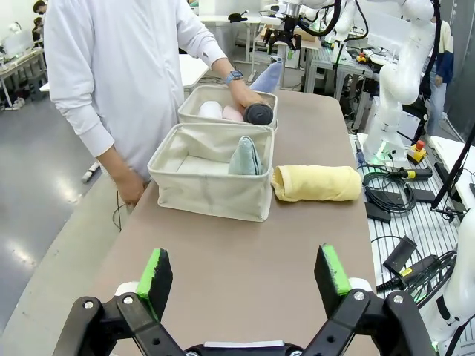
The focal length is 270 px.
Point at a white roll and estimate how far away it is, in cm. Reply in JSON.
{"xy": [208, 109], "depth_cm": 88.4}
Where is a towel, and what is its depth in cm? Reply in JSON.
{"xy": [295, 183], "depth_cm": 64.3}
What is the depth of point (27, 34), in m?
2.968
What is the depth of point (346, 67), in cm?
211.5
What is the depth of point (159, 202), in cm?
66.1
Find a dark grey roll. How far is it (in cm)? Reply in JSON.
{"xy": [260, 114], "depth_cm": 75.0}
